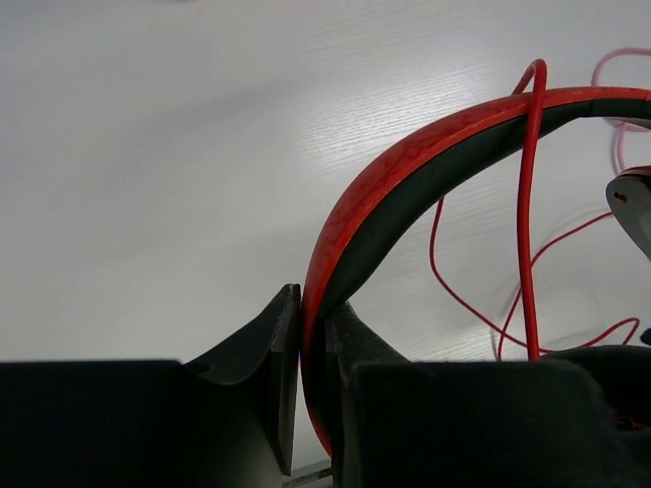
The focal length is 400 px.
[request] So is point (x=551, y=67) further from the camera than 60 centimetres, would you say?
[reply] no
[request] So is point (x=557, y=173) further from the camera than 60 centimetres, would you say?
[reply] no
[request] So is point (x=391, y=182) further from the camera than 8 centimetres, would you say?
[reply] yes
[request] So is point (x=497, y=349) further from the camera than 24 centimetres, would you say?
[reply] yes
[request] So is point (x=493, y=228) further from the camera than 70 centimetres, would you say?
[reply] no
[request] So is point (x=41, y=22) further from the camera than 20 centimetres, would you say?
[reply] yes
